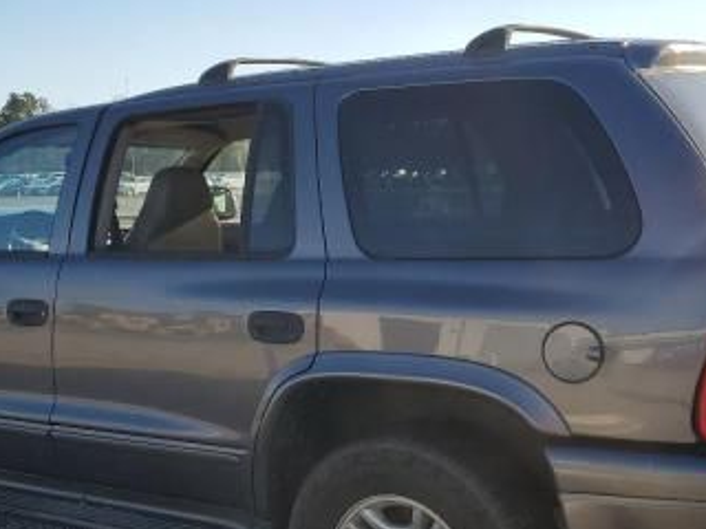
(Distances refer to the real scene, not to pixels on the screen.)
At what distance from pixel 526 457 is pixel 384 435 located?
42 cm

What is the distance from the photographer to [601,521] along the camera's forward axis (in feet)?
9.87

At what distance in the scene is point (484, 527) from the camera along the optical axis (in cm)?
313

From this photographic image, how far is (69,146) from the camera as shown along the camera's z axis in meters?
4.30

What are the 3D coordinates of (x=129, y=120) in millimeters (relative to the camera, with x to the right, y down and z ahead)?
(-837, -538, 4197)

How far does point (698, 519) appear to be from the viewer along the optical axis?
2897mm

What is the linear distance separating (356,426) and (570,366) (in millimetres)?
834

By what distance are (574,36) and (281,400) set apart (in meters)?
1.50

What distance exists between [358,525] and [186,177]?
154cm

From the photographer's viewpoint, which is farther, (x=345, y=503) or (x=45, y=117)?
(x=45, y=117)

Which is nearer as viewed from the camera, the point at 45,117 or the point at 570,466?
the point at 570,466

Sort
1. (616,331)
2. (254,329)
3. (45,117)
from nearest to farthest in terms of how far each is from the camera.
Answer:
(616,331) → (254,329) → (45,117)

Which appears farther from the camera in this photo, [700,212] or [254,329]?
[254,329]

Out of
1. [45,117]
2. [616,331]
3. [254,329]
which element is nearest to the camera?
[616,331]

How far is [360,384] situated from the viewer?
3416mm

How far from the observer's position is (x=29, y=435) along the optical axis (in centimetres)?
418

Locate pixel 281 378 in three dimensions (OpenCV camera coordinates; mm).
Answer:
(-224, 355, 3484)

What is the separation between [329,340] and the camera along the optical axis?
3393 mm

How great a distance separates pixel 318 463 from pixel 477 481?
58 cm

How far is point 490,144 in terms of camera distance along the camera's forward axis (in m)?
3.34

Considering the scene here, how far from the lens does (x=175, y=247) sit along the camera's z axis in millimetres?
3961

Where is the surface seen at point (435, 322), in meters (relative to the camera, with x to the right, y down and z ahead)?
(0.24, 0.17, 3.21)

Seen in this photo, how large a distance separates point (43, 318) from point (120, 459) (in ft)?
2.01
